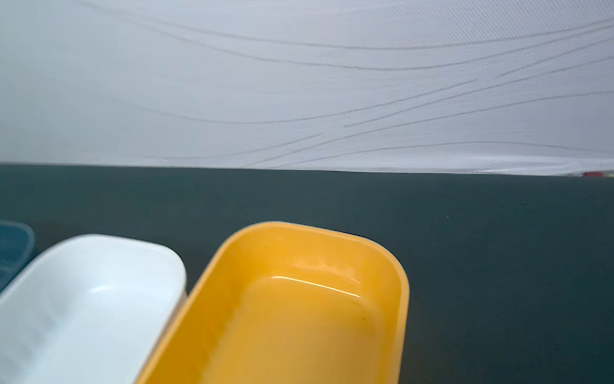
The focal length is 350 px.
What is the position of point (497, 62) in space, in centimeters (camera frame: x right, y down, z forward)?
(20.5, -13.0, 42.9)

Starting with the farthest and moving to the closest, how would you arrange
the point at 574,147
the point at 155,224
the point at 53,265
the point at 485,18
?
1. the point at 574,147
2. the point at 155,224
3. the point at 485,18
4. the point at 53,265

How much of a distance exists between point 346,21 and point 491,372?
351 mm

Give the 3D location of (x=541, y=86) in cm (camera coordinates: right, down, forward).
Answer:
(25.9, -10.7, 44.0)

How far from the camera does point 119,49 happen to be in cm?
45.5

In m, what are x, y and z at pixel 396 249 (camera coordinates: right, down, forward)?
(0.093, 0.059, 0.388)

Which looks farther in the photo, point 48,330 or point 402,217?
point 402,217

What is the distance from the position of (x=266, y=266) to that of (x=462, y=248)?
203 millimetres

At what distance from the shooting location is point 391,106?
470 millimetres

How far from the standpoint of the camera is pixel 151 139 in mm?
535

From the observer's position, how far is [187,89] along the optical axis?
0.48 metres

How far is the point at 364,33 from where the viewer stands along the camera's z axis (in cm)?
42.2

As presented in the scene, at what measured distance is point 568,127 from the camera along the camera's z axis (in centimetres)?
46.5

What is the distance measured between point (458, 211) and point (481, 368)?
17.8 centimetres

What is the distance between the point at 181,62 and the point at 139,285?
272 millimetres

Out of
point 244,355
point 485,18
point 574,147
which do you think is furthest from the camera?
point 574,147

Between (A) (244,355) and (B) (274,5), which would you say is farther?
(B) (274,5)

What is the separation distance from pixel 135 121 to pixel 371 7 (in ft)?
1.16

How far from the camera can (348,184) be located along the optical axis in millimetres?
478

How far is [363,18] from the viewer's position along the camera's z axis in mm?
413

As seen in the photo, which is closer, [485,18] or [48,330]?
[48,330]

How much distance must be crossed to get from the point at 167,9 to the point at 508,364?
1.583 feet

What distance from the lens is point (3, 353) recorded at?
27.4cm
